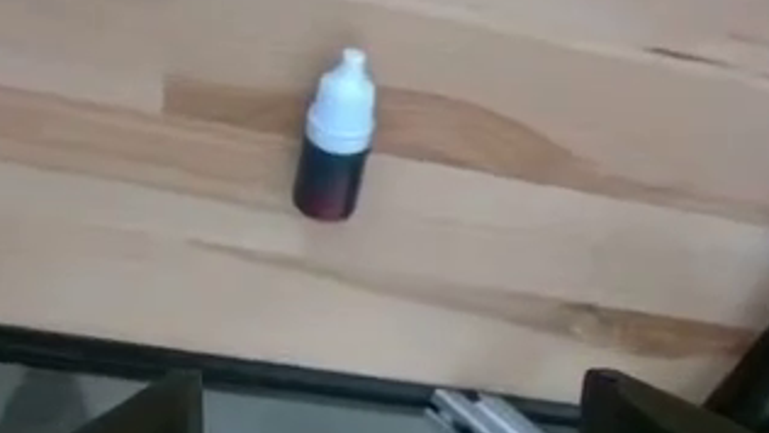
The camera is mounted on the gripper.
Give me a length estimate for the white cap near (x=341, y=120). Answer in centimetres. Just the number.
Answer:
2.2
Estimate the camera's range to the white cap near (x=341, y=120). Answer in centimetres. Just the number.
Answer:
20.6
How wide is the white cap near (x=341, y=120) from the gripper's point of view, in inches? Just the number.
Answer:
0.6
